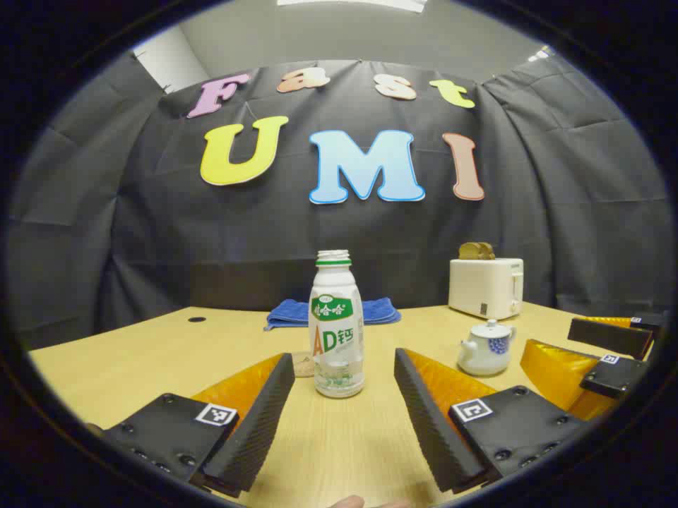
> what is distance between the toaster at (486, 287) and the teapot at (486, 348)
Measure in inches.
12.4 inches
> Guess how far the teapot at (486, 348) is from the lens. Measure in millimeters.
229 millimeters
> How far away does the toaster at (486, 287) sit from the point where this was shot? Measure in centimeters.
48.4 centimeters
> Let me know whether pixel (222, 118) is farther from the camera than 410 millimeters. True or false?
true
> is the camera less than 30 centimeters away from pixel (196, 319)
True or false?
false
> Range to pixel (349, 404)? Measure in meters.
0.233 meters
